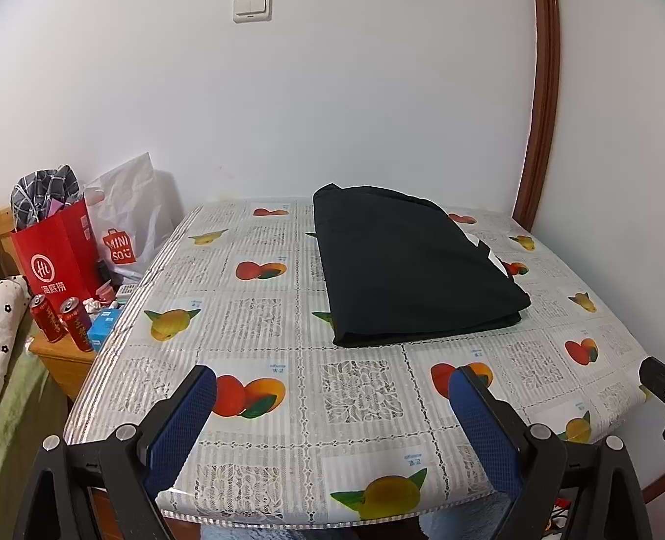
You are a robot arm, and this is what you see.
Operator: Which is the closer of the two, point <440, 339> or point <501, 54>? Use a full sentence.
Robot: The nearer to the camera, of point <440, 339> and point <501, 54>, is point <440, 339>.
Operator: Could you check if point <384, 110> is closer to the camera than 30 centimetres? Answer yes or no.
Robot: no
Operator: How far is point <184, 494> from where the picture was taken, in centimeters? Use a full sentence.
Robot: From where the picture was taken, point <184, 494> is about 17.4 centimetres away.
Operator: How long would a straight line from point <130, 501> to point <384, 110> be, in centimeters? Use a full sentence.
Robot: As the crow flies, point <130, 501> to point <384, 110> is 77.7 centimetres.
